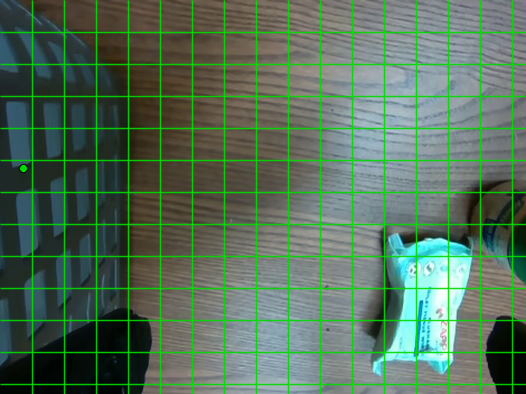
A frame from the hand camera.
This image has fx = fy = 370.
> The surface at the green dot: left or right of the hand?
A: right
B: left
B
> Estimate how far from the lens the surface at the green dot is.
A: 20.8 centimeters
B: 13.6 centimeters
B
